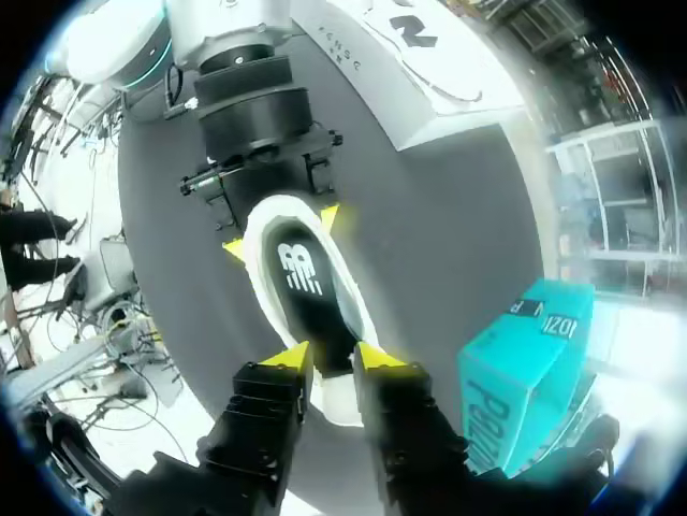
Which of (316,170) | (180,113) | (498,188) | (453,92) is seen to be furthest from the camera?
(498,188)

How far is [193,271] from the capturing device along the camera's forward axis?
240 millimetres

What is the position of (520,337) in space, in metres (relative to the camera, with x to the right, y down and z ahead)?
(0.282, 0.117, 0.249)

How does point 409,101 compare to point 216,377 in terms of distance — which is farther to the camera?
point 216,377

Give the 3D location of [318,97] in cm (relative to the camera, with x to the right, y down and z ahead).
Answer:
(-2.6, -22.8, 25.7)

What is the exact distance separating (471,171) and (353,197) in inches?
8.52

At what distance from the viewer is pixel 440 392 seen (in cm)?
31.4

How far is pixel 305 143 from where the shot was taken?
16.6 centimetres

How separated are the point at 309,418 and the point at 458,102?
1.833ft

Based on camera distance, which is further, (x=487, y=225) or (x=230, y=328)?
(x=487, y=225)

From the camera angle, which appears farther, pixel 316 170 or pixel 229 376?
pixel 229 376

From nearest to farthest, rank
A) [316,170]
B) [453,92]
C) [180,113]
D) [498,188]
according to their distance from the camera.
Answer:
[316,170]
[180,113]
[453,92]
[498,188]

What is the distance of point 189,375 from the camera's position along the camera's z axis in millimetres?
241

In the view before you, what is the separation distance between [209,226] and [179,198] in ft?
0.202

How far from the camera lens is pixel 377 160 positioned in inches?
10.83

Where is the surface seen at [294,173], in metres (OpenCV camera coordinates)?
(-0.051, -0.105, 0.257)

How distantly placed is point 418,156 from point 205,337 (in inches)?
14.92

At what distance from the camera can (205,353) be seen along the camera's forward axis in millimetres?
245

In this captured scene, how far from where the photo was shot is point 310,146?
6.70 inches

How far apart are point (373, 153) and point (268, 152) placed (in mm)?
163

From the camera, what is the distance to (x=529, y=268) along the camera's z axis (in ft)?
1.132

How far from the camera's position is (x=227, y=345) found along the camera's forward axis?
25.0 cm

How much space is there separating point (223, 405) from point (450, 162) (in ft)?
1.639
